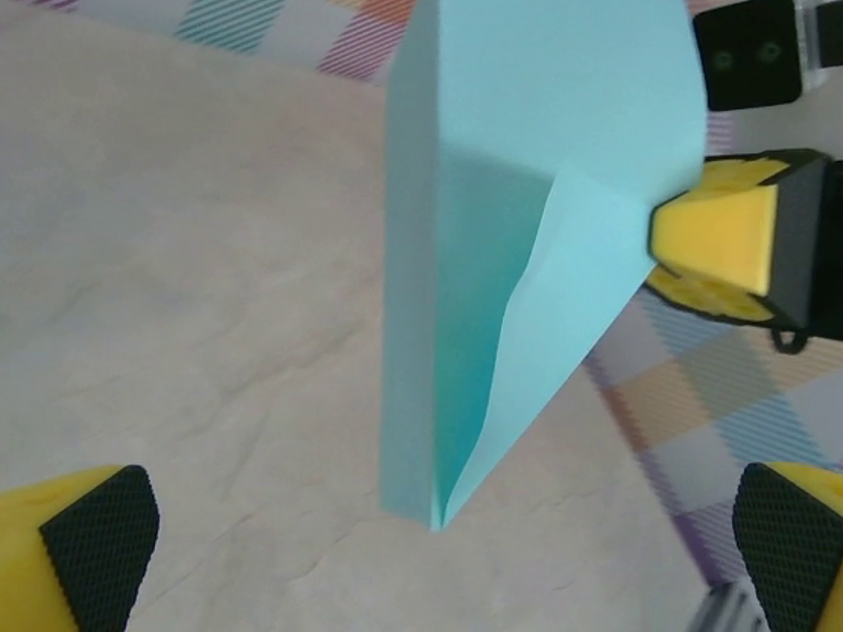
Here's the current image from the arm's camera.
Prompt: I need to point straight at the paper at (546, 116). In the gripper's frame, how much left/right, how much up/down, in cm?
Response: To line the gripper up with the paper at (546, 116) in its own frame, it should move 3.3 cm to the right and 3.4 cm up.

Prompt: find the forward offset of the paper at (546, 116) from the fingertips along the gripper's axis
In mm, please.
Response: Still 117 mm.

